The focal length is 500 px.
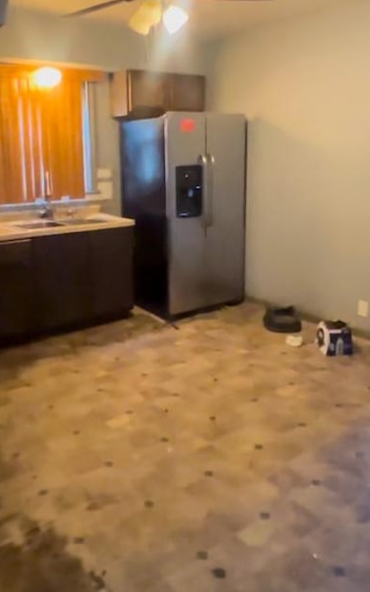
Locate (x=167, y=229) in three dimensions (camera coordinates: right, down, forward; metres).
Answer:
(-0.14, -0.53, 3.92)

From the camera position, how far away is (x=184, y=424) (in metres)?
2.73

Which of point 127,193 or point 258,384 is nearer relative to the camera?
point 258,384

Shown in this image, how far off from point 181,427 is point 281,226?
2.15m

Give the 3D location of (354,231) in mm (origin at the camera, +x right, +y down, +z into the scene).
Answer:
(1229, -484, 3748)

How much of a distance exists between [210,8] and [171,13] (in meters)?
1.07

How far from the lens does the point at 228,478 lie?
2.34m

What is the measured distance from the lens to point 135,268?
4.36 meters

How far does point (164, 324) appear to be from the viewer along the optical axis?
410 centimetres

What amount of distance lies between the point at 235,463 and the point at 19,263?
195 centimetres

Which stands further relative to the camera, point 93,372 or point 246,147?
point 246,147

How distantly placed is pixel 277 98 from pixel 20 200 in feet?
7.37

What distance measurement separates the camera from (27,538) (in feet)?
6.50

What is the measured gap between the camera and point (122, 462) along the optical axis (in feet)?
7.94

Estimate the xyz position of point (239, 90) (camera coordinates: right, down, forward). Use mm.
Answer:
(490, -1830, 4305)

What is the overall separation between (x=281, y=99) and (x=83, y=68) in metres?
1.64

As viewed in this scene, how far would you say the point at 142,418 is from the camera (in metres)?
2.77

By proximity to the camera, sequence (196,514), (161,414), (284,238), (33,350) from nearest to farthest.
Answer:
1. (196,514)
2. (161,414)
3. (33,350)
4. (284,238)

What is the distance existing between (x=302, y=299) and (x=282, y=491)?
86.6 inches

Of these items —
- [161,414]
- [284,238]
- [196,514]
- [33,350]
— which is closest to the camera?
[196,514]

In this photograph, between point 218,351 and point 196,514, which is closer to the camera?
point 196,514

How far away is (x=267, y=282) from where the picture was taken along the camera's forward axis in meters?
4.52

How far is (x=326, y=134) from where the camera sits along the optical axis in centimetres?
375
